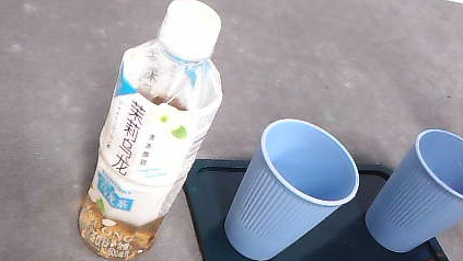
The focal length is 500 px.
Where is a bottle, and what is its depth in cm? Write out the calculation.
Location: (166, 101)
Endpoints: (107, 116), (200, 143)
Size in the image = √((200 - 107)² + (143 - 116)²) = 97 px
Physical size ≈ 5.8 cm
Depth = focal length · physical size / size in the image = 500 · 5.8 / 97 = 29.9 cm
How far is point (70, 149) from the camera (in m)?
0.440
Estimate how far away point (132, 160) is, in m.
0.303
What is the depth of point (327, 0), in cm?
81.0
